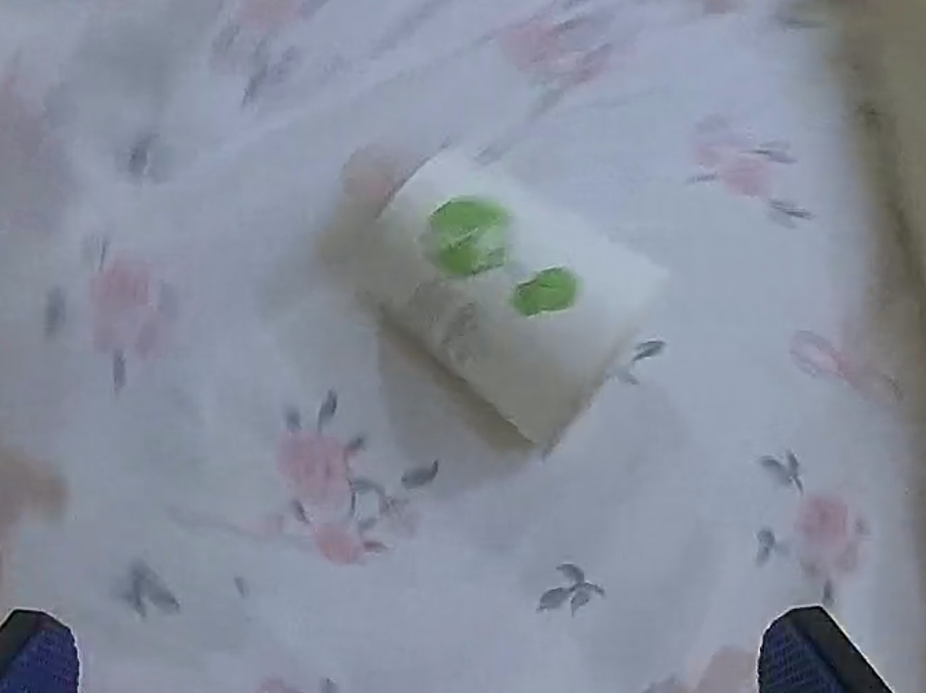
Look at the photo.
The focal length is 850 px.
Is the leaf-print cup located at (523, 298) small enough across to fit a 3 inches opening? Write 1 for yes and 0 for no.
1
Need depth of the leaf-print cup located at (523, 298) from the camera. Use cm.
Roughly 22.9 centimetres
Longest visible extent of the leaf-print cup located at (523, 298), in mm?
Roughly 81 millimetres
